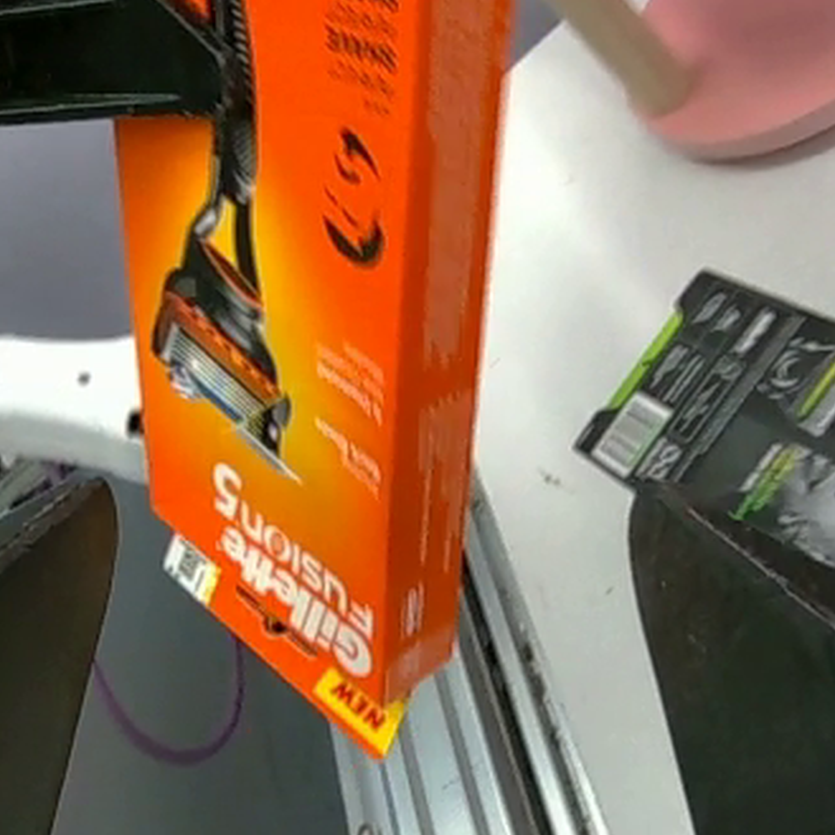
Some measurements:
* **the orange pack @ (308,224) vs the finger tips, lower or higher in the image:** higher
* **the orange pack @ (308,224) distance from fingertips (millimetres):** 66
